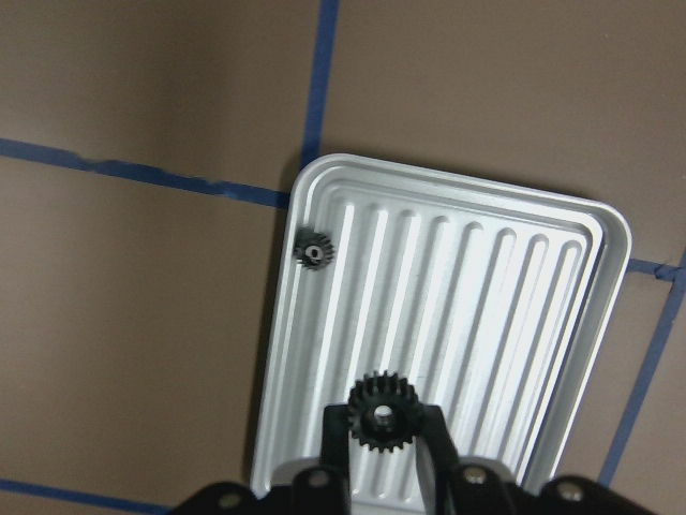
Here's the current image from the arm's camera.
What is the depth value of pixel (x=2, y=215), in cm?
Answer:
Close to 30.2 cm.
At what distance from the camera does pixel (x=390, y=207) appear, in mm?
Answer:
The camera is 294 mm from pixel (x=390, y=207).
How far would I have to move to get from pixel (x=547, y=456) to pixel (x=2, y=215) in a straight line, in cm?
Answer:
Looks like 38.4 cm.
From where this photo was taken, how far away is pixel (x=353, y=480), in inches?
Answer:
Looks like 4.4 in.
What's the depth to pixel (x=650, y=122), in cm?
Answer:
It's roughly 28.1 cm from the lens.
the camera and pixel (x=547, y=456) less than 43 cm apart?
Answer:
Yep.
